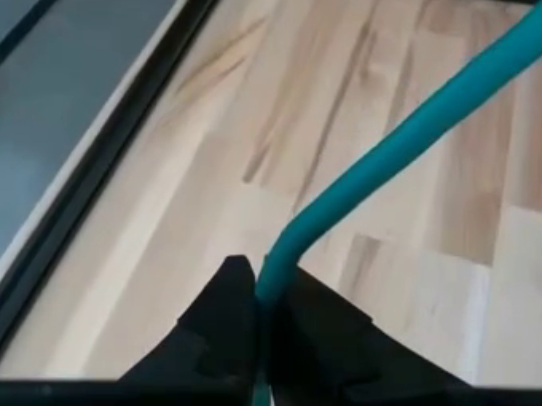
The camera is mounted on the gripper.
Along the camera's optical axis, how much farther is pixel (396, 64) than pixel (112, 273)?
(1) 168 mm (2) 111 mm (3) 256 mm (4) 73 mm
2

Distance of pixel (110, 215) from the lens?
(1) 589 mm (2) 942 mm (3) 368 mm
3

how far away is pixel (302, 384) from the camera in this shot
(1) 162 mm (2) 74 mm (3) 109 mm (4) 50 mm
2

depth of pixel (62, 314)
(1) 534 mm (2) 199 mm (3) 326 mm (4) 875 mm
3

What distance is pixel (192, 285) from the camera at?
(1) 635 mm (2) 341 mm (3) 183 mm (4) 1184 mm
2

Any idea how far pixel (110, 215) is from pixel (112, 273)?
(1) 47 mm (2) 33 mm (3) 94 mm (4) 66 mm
1

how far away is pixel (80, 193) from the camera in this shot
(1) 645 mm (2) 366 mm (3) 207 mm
2

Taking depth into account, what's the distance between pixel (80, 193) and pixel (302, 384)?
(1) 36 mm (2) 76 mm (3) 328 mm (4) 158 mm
3

